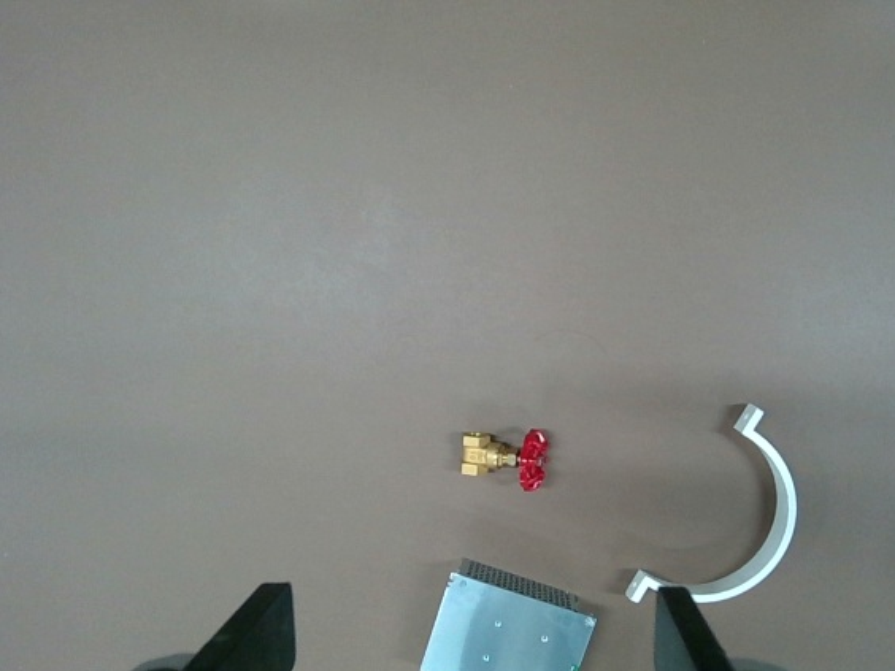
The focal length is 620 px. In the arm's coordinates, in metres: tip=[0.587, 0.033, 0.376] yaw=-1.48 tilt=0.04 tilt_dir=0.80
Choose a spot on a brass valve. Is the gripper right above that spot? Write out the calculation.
Brass valve: pixel (503, 457)
Where the gripper would land: (513, 432)
Offset right in the picture ~ -0.008 m
Offset up in the picture ~ -0.017 m
Picture right, in the arm's axes = (cos(yaw), sin(yaw)) = (cos(-1.48), sin(-1.48)) = (0.091, -0.996)
Picture up, in the arm's axes = (-sin(yaw), cos(yaw)) = (0.996, 0.091)
Move = offset right * picture right + offset up * picture up = -0.008 * (0.091, -0.996) + (-0.017) * (0.996, 0.091) = (-0.018, 0.006) m
Target = tip + move = (0.587, 0.033) + (-0.018, 0.006) = (0.569, 0.039) m
Length of the move = sqrt((-0.018)**2 + 0.006**2) = 0.019 m
Lined up (within 0.02 m)? 0.019 < 0.02, so yes
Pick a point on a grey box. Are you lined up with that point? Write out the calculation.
Grey box: pixel (508, 640)
Where the gripper would land: (513, 432)
Offset right in the picture ~ -0.007 m
Offset up in the picture ~ -0.174 m
Picture right, in the arm's axes = (cos(yaw), sin(yaw)) = (cos(-1.48), sin(-1.48)) = (0.091, -0.996)
Picture up, in the arm's axes = (-sin(yaw), cos(yaw)) = (0.996, 0.091)
Move = offset right * picture right + offset up * picture up = -0.007 * (0.091, -0.996) + (-0.174) * (0.996, 0.091) = (-0.174, -0.009) m
Target = tip + move = (0.587, 0.033) + (-0.174, -0.009) = (0.413, 0.024) m
Length of the move = sqrt((-0.174)**2 + (-0.009)**2) = 0.174 m
Lined up (within 0.02 m)? 0.174 >= 0.02, so no
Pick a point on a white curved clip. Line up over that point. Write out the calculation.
White curved clip: pixel (786, 505)
Where the gripper would land: (513, 432)
Offset right in the picture ~ 0.232 m
Offset up in the picture ~ -0.064 m
Picture right, in the arm's axes = (cos(yaw), sin(yaw)) = (cos(-1.48), sin(-1.48)) = (0.091, -0.996)
Picture up, in the arm's axes = (-sin(yaw), cos(yaw)) = (0.996, 0.091)
Move = offset right * picture right + offset up * picture up = 0.232 * (0.091, -0.996) + (-0.064) * (0.996, 0.091) = (-0.043, -0.237) m
Target = tip + move = (0.587, 0.033) + (-0.043, -0.237) = (0.544, -0.204) m
Length of the move = sqrt((-0.043)**2 + (-0.237)**2) = 0.241 m
Lined up to begin with (within 0.02 m)? 0.241 >= 0.02, so no
